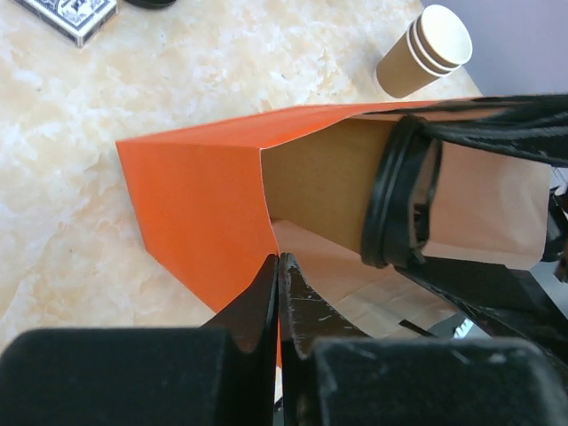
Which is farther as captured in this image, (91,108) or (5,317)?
(91,108)

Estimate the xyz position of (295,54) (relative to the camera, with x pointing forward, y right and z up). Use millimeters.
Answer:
(535, 15, 222)

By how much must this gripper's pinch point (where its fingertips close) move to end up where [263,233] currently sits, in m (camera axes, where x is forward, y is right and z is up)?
(0.008, -0.007, 0.011)

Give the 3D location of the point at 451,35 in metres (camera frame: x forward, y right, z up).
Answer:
(0.506, 0.221, 0.236)

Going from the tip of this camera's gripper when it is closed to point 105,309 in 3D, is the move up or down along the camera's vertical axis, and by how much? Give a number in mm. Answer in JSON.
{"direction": "down", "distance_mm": 70}

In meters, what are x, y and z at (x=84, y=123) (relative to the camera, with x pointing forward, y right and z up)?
(0.385, -0.202, 0.091)

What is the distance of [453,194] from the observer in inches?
8.98

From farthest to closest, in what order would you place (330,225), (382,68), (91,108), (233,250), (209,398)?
(382,68) → (91,108) → (330,225) → (233,250) → (209,398)

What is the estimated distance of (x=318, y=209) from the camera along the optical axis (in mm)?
229

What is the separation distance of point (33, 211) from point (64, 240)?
0.04 meters

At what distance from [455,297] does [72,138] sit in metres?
0.37

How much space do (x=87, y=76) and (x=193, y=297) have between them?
0.26 meters

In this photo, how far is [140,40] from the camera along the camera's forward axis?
436mm

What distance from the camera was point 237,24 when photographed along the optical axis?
1.654 ft

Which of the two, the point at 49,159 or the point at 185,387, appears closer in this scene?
the point at 185,387

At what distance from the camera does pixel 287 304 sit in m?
0.09

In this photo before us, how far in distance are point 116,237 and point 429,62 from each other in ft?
1.43

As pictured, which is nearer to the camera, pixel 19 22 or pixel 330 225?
pixel 330 225

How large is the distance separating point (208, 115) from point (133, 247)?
176 mm

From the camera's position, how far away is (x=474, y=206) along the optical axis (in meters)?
0.22

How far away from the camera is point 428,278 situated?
0.667 feet

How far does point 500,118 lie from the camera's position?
0.17m

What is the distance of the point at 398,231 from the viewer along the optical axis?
19.0 centimetres

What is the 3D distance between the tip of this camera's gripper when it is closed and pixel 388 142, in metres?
0.09

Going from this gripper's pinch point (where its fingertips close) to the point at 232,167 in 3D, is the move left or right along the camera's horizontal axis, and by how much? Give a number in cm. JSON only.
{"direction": "left", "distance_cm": 2.0}

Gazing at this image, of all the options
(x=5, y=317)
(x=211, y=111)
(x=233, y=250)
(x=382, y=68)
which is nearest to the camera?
(x=233, y=250)

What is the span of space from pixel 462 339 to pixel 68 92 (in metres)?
0.44
